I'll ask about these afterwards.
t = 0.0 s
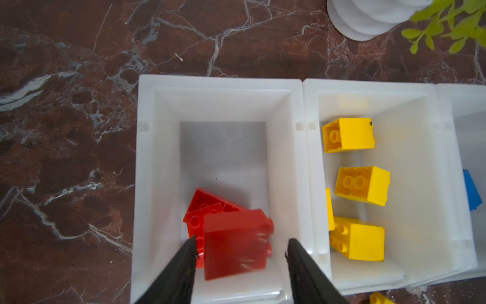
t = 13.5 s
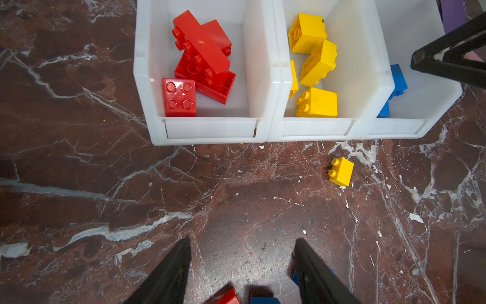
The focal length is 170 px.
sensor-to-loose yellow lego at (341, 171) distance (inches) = 8.9
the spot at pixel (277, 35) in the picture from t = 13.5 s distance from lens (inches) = 6.4
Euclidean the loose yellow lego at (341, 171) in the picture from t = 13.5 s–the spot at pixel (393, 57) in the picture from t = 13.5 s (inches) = 8.1
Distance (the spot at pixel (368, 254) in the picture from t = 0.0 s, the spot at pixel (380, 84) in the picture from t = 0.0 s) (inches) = 6.0
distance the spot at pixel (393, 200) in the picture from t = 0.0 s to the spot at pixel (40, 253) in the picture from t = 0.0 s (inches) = 14.1
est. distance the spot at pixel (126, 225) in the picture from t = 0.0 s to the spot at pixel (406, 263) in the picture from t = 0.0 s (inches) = 11.1
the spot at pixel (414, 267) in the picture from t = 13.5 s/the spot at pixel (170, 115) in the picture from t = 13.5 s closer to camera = spot at pixel (170, 115) in the picture from t = 13.5 s
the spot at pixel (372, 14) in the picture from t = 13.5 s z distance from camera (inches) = 7.8
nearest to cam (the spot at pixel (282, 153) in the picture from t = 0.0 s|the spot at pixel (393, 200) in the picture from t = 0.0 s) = spot at pixel (282, 153) in the picture from t = 0.0 s
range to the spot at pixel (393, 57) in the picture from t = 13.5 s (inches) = 10.8
